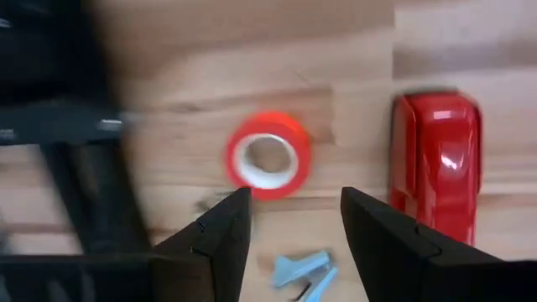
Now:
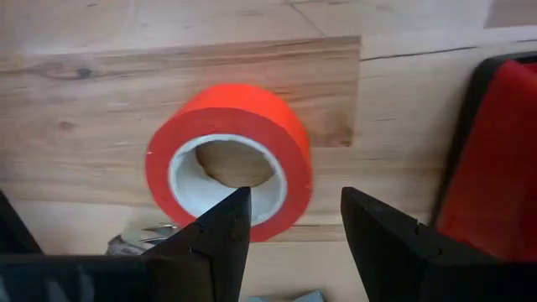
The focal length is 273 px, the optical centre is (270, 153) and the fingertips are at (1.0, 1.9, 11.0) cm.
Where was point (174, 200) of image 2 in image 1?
[238, 174]
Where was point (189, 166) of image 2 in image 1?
[246, 156]
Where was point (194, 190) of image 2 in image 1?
[250, 168]
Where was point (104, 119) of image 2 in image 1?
[202, 133]
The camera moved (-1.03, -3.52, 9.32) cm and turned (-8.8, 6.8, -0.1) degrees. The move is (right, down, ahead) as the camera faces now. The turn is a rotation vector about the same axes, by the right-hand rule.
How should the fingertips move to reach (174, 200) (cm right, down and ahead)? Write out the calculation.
In image 1: (238, 174)
Lens distortion: small
Corrected for the turn = (238, 174) rotated by (8.8, -6.8, 0.1) degrees = (204, 132)
Shift in y = 132 - 200 = -68 px
Pixels from centre = 132 - 153 = -21 px
Depth = (focal length * move down - pixels from centre * move ahead) / shift = (273 * (-3.52) - (-21) * 9.32) / (-68) = (-960.96 - (-195.72)) / (-68) = -765.24 / (-68) = 11.3 cm
Right of the camera = (x - centre x) * depth / focal length = (174 - 270) * 11.3 / 273 = -4.0 cm
Down from the camera = (y - centre y) * depth / focal length = (200 - 153) * 11.3 / 273 = 1.9 cm
Offset = (right, down, depth) - fingertips = (-4.0, 1.9, 11.3) - (1.0, 1.9, 11.0) = (-5.0, 0.0, 0.3) cm
Would the fingertips close on that exact spot? maybe
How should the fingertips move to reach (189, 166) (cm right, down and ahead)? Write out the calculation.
In image 1: (246, 156)
Lens distortion: small
Corrected for the turn = (246, 156) rotated by (8.8, -6.8, 0.1) degrees = (212, 113)
Shift in y = 113 - 166 = -53 px
Pixels from centre = 113 - 153 = -40 px
Depth = (focal length * move down - pixels from centre * move ahead) / shift = (273 * (-3.52) - (-40) * 9.32) / (-53) = (-960.96 - (-372.8)) / (-53) = -588.16 / (-53) = 11.1 cm
Right of the camera = (x - centre x) * depth / focal length = (189 - 270) * 11.1 / 273 = -3.3 cm
Down from the camera = (y - centre y) * depth / focal length = (166 - 153) * 11.1 / 273 = 0.5 cm
Offset = (right, down, depth) - fingertips = (-3.3, 0.5, 11.1) - (1.0, 1.9, 11.0) = (-4.3, -1.4, 0.1) cm
Would the fingertips close on that exact spot? maybe
